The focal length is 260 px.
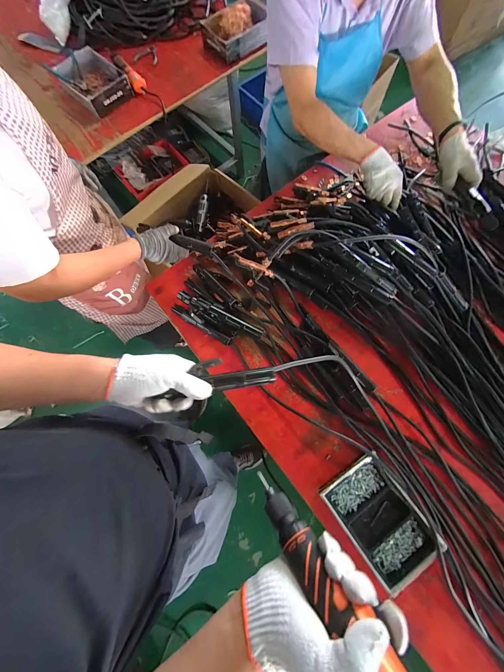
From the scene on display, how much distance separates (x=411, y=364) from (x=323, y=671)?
0.62 metres

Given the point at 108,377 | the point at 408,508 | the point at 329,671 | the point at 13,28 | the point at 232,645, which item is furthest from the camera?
the point at 13,28

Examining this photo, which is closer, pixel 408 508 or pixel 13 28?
pixel 408 508

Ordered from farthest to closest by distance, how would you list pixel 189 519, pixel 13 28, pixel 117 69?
pixel 13 28 → pixel 117 69 → pixel 189 519

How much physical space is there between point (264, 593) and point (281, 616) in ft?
0.09

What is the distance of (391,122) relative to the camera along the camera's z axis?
89.2 cm

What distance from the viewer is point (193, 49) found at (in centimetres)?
106.9

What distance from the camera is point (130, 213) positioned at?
107.0cm

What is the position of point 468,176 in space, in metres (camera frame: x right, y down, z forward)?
(0.561, -0.414, 0.665)

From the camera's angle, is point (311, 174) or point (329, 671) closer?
point (329, 671)

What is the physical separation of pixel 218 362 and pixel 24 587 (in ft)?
1.04

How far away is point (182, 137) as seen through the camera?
1906 mm

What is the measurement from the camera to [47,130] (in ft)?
1.53

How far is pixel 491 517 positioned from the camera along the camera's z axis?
571mm

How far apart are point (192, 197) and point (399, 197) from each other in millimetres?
781

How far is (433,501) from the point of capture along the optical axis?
59.2 centimetres

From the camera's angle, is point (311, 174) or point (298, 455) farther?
point (311, 174)

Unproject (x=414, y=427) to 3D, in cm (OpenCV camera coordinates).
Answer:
(39.5, 22.2, 62.6)

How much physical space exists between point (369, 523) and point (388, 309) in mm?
505

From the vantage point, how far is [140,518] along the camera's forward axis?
29.0 centimetres

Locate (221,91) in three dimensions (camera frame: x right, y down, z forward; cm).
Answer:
(-21.5, -169.1, 177.9)

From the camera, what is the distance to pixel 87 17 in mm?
1055

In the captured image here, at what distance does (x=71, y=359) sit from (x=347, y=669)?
426 mm
